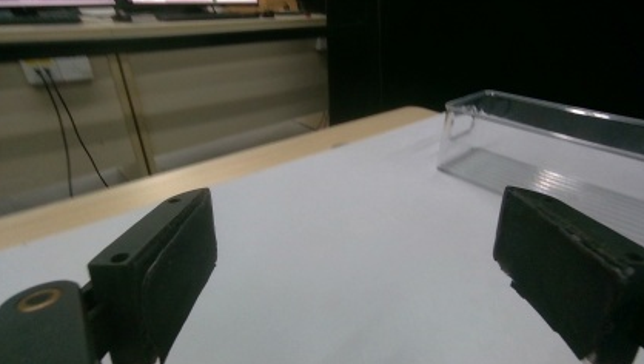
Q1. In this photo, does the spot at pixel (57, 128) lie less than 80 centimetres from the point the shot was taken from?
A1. no

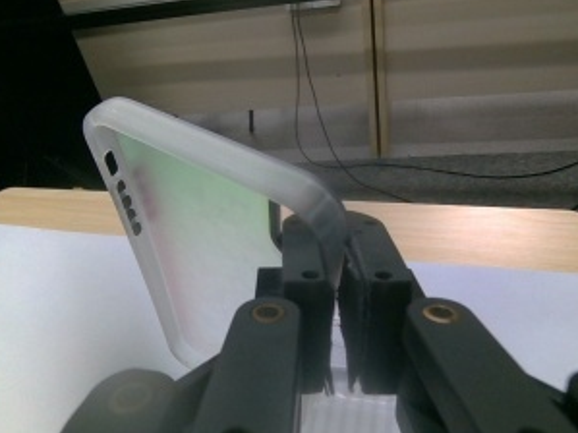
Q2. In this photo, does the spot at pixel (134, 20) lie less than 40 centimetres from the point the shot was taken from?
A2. no

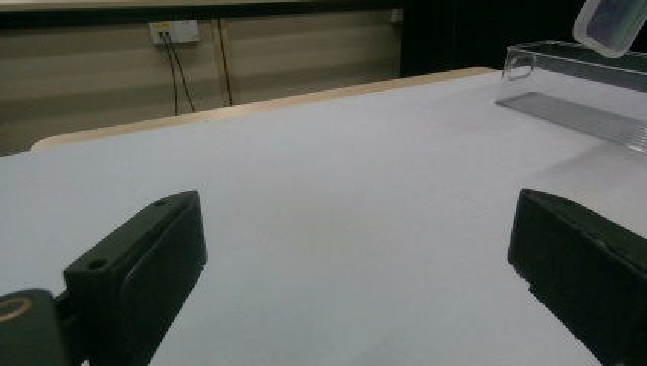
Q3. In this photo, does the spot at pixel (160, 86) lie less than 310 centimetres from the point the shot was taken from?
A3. yes

